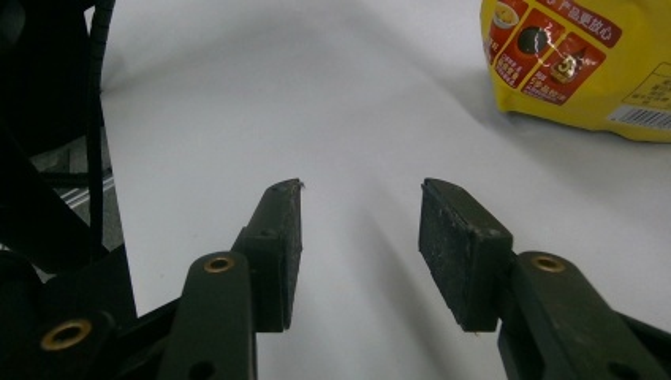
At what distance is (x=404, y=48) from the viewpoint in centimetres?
20.9

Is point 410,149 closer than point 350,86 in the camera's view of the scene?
Yes

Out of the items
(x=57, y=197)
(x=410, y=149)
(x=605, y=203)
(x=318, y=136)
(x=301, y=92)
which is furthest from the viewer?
(x=57, y=197)

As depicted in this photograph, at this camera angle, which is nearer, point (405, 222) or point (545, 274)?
point (545, 274)

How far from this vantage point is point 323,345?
12.9cm

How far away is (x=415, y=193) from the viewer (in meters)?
0.154

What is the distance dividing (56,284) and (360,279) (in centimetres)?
22.6

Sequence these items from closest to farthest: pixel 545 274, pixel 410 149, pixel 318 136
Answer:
pixel 545 274
pixel 410 149
pixel 318 136

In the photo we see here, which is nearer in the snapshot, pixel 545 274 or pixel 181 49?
pixel 545 274

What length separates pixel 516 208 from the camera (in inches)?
5.46

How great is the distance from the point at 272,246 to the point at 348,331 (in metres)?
0.072

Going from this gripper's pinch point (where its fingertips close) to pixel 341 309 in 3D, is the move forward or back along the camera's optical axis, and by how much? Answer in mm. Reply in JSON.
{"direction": "forward", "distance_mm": 22}

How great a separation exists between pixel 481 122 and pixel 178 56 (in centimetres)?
23.0

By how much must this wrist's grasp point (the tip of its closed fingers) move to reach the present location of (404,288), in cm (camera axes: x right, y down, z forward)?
(1.8, 3.0, 2.0)

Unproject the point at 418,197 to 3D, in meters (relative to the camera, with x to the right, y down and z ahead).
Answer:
(0.037, 0.003, 0.152)

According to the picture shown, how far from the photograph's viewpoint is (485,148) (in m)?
0.157

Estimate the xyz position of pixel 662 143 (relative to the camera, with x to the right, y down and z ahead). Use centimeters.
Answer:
(13.4, -1.9, 13.9)

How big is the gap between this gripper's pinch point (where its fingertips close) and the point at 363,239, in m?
0.038

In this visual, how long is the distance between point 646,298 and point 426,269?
7.0 centimetres

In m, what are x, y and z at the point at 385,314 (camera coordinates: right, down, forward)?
(0.019, 0.047, 0.130)

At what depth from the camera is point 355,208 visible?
6.20 inches

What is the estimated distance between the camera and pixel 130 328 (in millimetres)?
61

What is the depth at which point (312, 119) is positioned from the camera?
0.643 ft

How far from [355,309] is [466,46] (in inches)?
6.26

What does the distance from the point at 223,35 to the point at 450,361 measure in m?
0.266

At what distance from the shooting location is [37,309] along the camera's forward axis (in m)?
0.214

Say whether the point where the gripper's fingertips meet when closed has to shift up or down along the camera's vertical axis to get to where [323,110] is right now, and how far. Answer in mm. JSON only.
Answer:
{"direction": "up", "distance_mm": 55}
